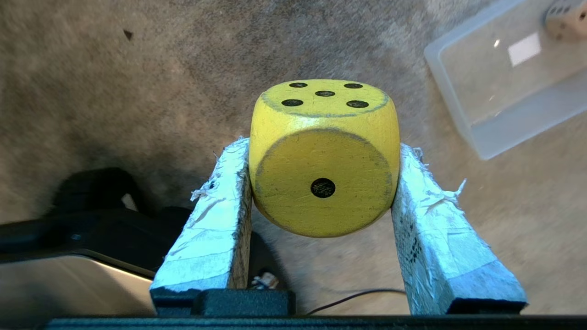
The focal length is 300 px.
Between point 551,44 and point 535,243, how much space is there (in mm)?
376

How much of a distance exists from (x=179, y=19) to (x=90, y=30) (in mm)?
131

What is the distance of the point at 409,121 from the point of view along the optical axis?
47.2 centimetres

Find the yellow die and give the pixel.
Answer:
(323, 155)

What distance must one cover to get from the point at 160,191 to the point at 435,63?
1.607 feet

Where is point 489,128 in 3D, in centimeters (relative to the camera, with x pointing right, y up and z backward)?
(30.0, 6.0, -45.4)

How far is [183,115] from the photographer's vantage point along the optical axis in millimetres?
469

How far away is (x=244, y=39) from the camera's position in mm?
421

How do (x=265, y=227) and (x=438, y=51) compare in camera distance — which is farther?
(x=265, y=227)

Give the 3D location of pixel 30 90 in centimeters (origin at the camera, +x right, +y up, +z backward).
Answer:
(-41.1, 11.9, -45.4)

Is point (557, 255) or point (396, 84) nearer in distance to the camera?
point (396, 84)

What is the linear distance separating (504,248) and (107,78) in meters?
0.775

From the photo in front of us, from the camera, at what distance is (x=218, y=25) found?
1.359ft

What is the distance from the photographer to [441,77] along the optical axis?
399mm

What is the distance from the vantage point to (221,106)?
0.463 m

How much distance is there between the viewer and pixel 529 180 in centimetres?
51.7

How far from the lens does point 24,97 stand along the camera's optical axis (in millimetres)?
459

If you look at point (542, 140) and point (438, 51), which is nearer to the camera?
point (438, 51)
